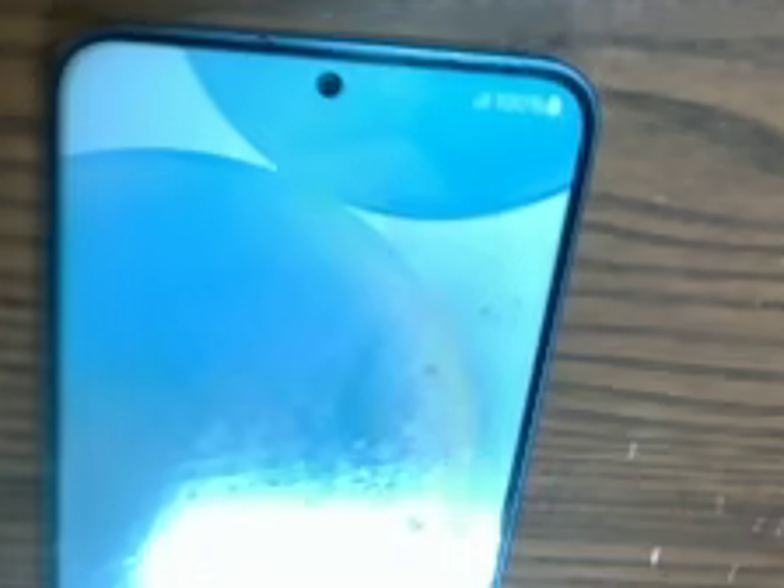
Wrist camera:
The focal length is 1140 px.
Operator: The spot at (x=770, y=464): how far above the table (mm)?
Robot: 0
